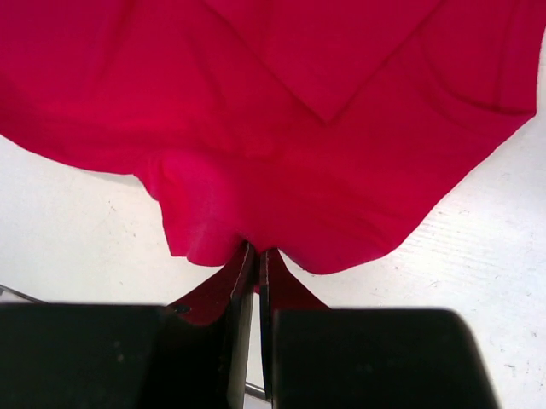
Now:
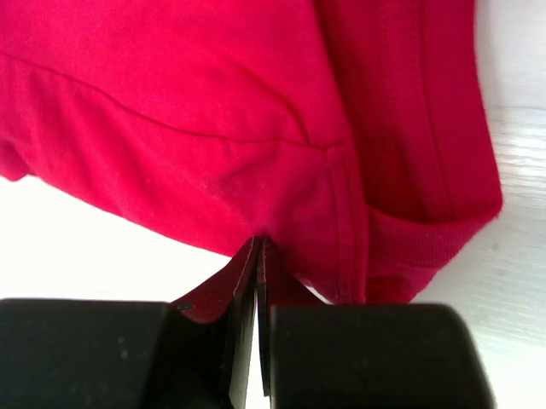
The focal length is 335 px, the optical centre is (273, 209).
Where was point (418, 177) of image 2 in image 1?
[503, 91]
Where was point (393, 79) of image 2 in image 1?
[507, 42]
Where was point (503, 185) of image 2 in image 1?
[538, 101]
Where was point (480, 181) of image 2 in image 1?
[530, 97]
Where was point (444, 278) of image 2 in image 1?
[496, 151]
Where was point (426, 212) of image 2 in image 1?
[502, 110]
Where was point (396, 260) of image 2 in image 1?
[481, 135]
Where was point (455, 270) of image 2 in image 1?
[503, 146]
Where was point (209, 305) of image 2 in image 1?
on the gripper
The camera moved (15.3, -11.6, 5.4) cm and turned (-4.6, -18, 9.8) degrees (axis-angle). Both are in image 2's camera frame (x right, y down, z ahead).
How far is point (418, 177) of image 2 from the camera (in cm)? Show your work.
Same point in image 1: (503, 91)
Lens distortion: small
With the camera's turn undone = (503, 91) rotated by (4.6, 18, -9.8) degrees = (686, -52)
Disparity in x = 686 - 418 = 268 px
Pixels from centre = 686 - 273 = 413 px
Depth = (focal length * move right - pixels from centre * move ahead) / disparity = (335 * 15.3 - 413 * 5.4) / 268 = (5125.5 - 2230.2) / 268 = 2895.3 / 268 = 10.8 cm
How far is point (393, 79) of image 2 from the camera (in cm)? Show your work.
Same point in image 1: (507, 42)
Lens distortion: small
With the camera's turn undone = (507, 42) rotated by (4.6, 18, -9.8) degrees = (685, -126)
Disparity in x = 685 - 393 = 292 px
Pixels from centre = 685 - 273 = 412 px
Depth = (focal length * move right - pixels from centre * move ahead) / disparity = (335 * 15.3 - 412 * 5.4) / 292 = (5125.5 - 2224.8) / 292 = 2900.7 / 292 = 9.9 cm
